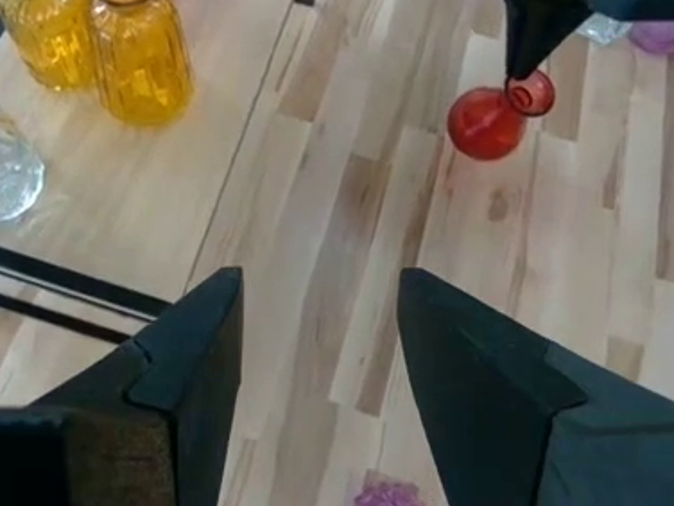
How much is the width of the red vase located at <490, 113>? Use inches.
2 in.
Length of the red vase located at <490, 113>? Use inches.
4 in.
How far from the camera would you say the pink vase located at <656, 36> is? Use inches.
25 in.
